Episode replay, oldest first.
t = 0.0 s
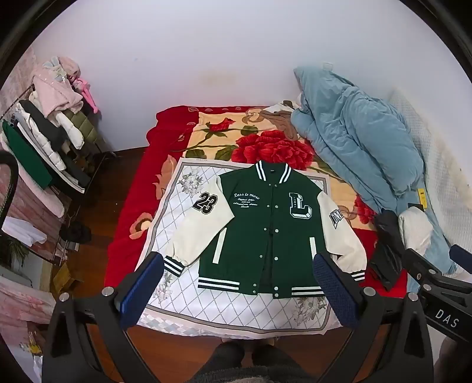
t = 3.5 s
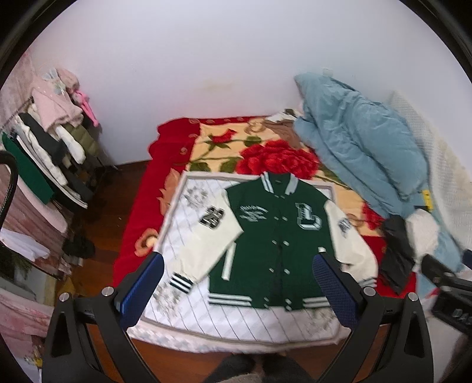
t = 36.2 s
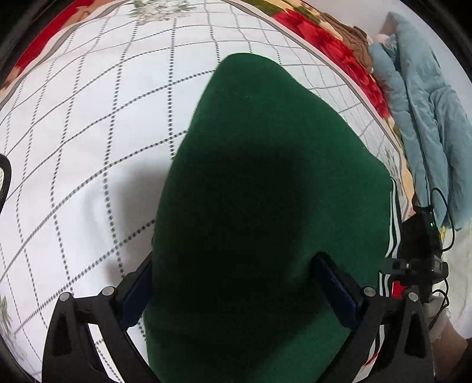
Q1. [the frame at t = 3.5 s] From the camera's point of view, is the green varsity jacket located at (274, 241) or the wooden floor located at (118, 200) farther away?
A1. The wooden floor

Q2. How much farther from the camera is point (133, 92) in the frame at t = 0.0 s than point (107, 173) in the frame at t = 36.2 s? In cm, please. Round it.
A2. 98 centimeters

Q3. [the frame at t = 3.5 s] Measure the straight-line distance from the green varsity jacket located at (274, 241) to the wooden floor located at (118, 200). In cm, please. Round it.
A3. 149 centimeters

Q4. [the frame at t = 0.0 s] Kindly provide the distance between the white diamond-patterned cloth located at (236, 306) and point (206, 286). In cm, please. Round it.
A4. 13 centimeters

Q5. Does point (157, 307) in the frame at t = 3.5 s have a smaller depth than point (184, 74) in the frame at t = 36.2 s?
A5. Nope

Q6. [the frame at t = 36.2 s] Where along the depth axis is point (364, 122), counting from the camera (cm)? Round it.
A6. 30 centimeters

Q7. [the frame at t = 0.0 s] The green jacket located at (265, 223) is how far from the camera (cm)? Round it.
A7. 74 centimeters

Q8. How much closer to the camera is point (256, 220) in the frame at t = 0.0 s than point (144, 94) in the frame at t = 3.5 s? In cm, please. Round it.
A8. 31 centimeters

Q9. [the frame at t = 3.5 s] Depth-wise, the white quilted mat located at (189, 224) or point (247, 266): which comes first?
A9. Point (247, 266)

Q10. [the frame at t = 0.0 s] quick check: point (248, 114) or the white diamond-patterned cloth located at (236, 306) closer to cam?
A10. The white diamond-patterned cloth located at (236, 306)

